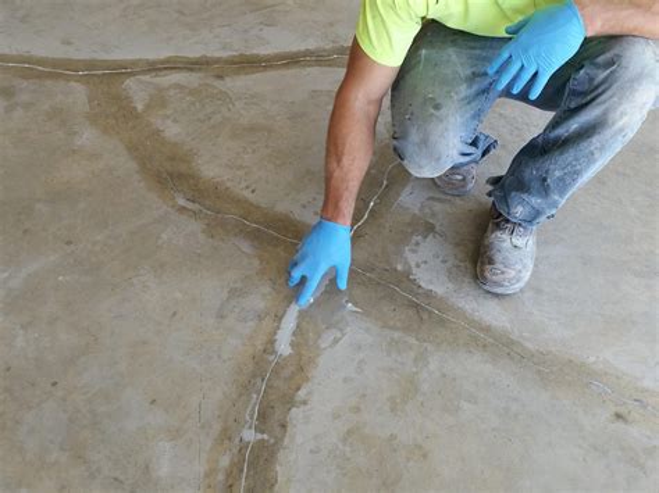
Input: Quick one: is the tan work boot located at (505,254) under 0.2 meters wide? Answer yes or no.
Output: Yes
Input: Do you know how wide the blue nitrile glove located at (321,258) is in metres? Just the number.
Output: 0.12
